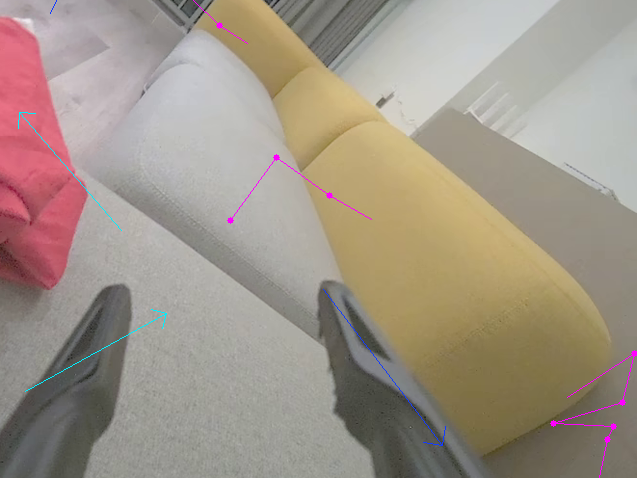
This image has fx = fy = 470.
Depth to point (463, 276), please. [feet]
about 2.9 feet

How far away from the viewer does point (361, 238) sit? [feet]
about 3.8 feet

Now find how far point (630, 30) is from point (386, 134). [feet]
about 3.6 feet

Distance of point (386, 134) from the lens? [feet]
about 4.9 feet

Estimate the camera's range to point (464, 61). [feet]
about 6.7 feet

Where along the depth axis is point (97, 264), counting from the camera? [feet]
about 1.1 feet

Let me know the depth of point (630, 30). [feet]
about 6.2 feet

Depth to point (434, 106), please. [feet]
about 6.4 feet

